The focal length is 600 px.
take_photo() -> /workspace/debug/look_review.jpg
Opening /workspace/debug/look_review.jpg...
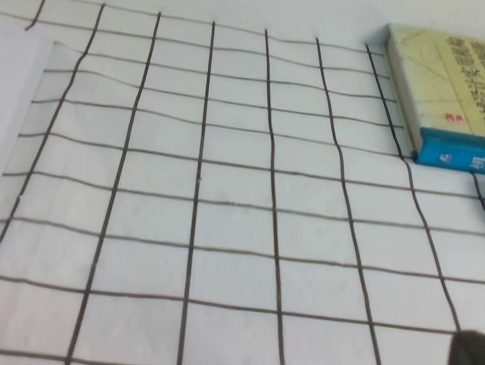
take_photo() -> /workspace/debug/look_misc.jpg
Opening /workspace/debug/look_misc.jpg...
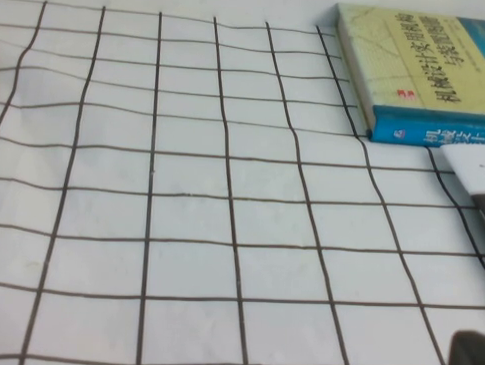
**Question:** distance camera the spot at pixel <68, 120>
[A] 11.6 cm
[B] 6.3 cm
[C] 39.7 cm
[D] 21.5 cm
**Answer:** [C]

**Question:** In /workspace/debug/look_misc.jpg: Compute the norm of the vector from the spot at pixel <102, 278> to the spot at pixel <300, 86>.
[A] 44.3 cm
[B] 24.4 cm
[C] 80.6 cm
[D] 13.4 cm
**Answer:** [B]

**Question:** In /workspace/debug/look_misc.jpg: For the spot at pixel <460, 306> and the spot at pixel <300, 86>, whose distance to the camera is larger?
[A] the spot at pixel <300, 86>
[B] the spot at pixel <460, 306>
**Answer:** [A]

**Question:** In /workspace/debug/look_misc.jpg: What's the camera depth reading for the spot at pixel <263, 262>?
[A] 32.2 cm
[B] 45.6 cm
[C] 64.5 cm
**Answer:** [A]

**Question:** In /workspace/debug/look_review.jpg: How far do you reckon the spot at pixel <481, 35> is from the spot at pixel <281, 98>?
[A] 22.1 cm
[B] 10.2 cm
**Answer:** [A]

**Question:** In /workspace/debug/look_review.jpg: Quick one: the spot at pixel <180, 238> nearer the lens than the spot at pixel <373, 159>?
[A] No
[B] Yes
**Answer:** [B]

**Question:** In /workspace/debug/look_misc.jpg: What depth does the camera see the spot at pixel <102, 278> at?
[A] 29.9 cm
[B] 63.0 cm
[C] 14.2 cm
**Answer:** [A]

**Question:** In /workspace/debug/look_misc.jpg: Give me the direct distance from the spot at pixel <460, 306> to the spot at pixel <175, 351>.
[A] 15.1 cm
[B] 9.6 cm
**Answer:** [A]

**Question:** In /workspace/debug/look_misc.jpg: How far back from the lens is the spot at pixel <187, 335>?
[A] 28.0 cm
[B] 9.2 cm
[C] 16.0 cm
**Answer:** [A]

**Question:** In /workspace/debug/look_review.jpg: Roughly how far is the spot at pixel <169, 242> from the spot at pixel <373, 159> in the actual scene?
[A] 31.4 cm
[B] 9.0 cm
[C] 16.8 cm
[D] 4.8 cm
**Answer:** [C]

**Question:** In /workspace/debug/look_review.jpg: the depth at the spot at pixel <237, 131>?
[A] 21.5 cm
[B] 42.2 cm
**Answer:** [B]

